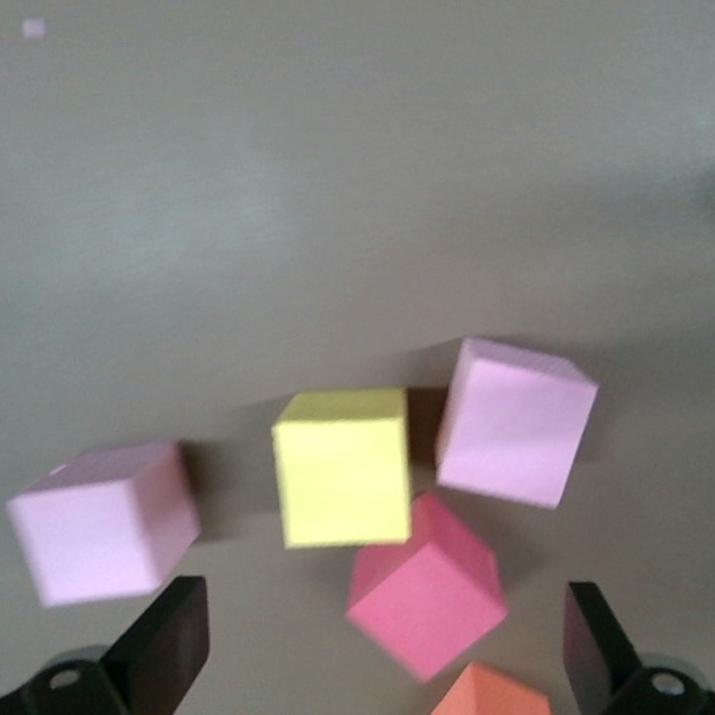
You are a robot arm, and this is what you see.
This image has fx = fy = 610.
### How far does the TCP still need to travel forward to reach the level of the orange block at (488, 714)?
7.1in

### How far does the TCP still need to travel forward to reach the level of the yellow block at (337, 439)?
5.0in

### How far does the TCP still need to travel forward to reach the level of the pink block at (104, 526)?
5.3in

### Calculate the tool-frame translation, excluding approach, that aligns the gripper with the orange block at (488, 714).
1.9in to the right, 5.9in down

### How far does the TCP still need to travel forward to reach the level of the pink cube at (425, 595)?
5.6in

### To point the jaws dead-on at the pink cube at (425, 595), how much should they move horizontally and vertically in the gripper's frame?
0.4in to the right, 2.3in down

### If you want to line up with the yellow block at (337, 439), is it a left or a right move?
left

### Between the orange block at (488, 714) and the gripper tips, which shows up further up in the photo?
the gripper tips

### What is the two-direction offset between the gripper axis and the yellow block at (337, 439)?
1.2in to the left, 1.0in up

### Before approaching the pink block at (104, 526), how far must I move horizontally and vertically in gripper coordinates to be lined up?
5.9in to the left, 0.8in down

